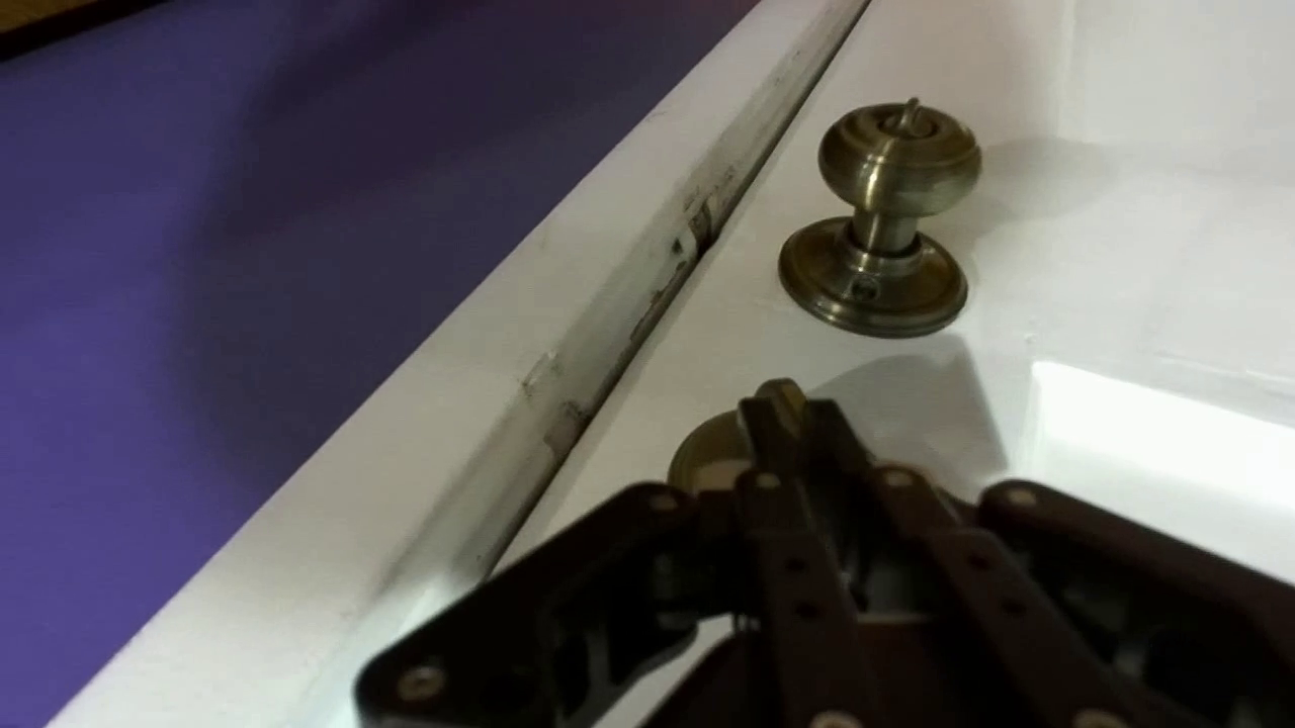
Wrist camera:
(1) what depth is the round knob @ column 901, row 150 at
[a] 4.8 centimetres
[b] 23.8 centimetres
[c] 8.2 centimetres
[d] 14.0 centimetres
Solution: b
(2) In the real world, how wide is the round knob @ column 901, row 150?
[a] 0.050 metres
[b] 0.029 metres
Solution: a
